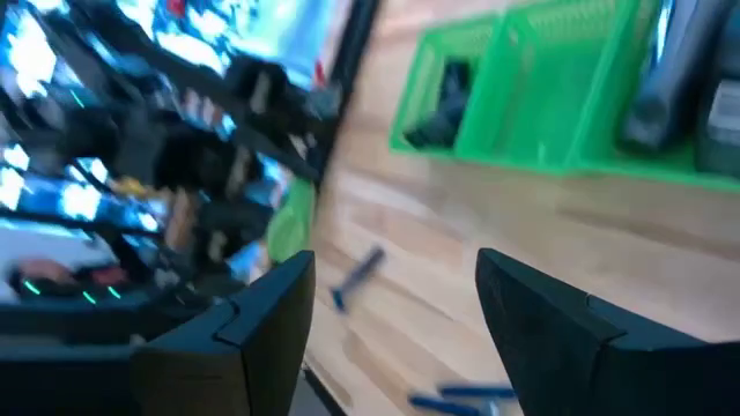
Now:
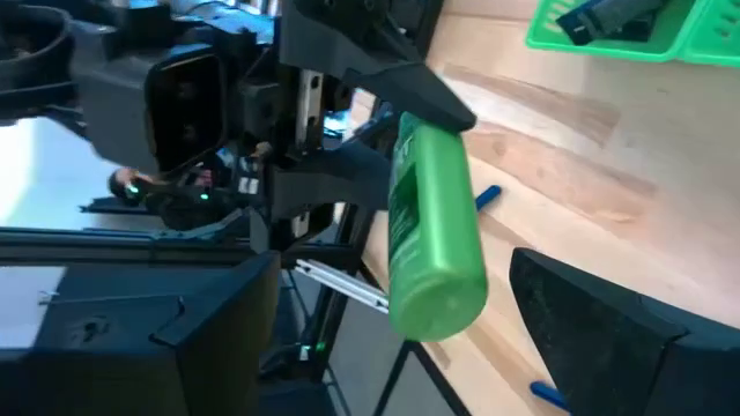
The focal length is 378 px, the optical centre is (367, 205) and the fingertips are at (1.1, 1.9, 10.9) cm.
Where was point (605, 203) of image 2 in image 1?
[442, 252]
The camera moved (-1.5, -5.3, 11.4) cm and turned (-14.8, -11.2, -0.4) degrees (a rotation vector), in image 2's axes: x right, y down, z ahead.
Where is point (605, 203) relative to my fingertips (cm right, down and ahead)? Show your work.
Same point in image 1: (442, 252)
Lens distortion: small
Without the rotation = (442, 252) rotated by (14.8, 11.2, 0.4) degrees = (523, 154)
Parallax in x = 523 − 605 = -82 px
Pixels from centre = 523 − 367 = 156 px
Depth = (focal length × move right − pixels from centre × move ahead) / parallax = (378 × (-1.5) − 156 × 11.4) / (-82) = (-567 − 1778.4) / (-82) = -2345.4 / (-82) = 28.6 cm
Right of the camera ≈ 18.2 cm
Down from the camera ≈ -0.1 cm
Offset = (right, down, depth) − fingertips = (18.2, -0.1, 28.6) − (1.1, 1.9, 10.9) = (17.1, -2.0, 17.7) cm
Between the fingers? no
